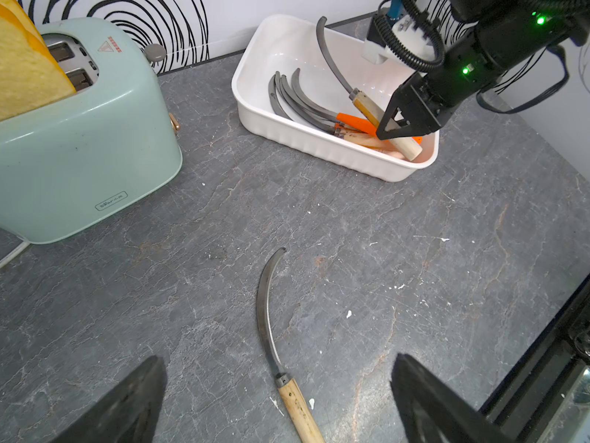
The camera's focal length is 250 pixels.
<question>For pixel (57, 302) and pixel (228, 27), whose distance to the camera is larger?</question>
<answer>pixel (228, 27)</answer>
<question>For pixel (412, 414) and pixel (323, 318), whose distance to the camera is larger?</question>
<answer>pixel (323, 318)</answer>
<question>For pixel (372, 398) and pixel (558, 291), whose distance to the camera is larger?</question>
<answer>pixel (558, 291)</answer>
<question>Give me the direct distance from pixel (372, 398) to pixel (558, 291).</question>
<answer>39 cm</answer>
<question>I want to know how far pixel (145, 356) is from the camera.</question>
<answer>29 cm</answer>
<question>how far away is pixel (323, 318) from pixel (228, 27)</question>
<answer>56 cm</answer>
